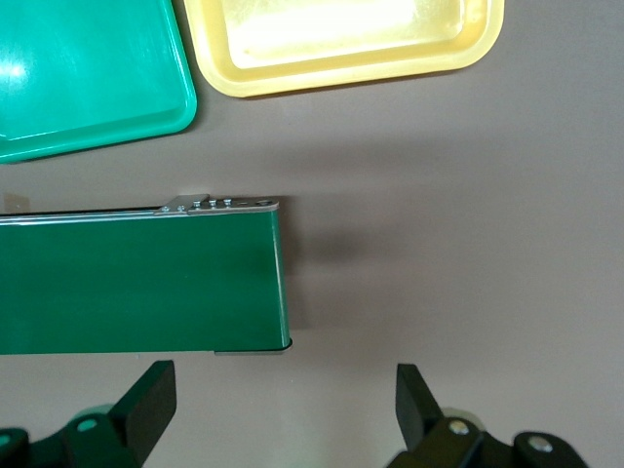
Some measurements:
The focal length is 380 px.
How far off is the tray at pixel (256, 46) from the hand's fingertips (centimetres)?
30.7
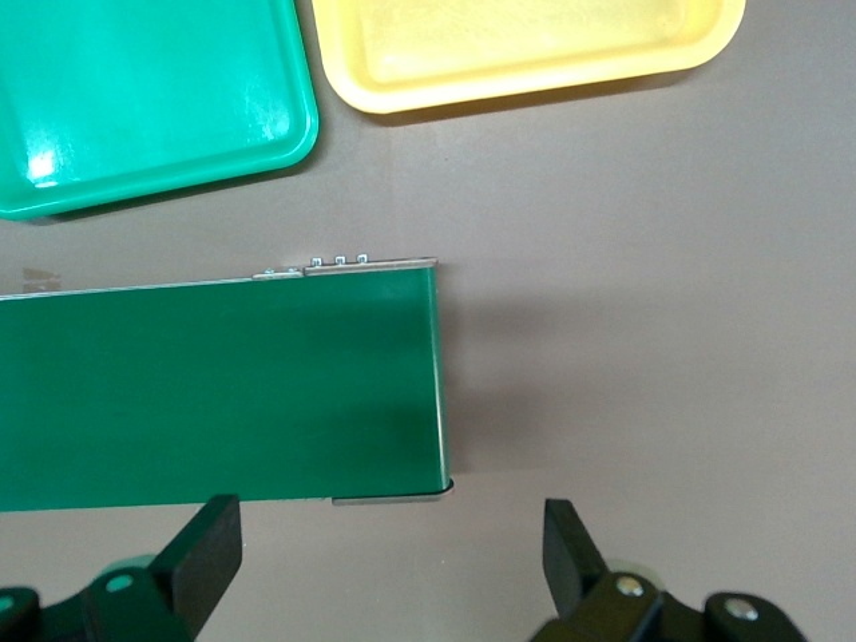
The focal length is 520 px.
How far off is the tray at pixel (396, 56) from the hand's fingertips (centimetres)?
30.8
